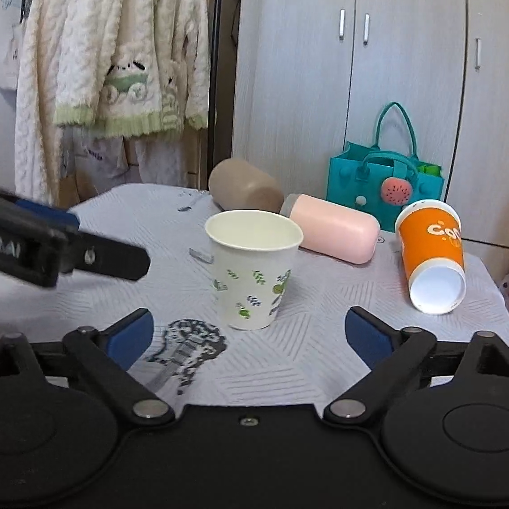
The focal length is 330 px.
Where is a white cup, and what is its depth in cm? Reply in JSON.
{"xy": [249, 279], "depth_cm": 23.5}
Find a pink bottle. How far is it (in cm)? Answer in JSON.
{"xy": [342, 232], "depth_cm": 36.1}
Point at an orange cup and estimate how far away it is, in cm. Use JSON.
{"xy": [429, 226], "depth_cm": 32.8}
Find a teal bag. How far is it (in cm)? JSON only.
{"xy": [377, 182], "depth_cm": 76.6}
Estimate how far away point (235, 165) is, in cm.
45.9
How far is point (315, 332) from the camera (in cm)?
26.5
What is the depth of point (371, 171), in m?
0.759
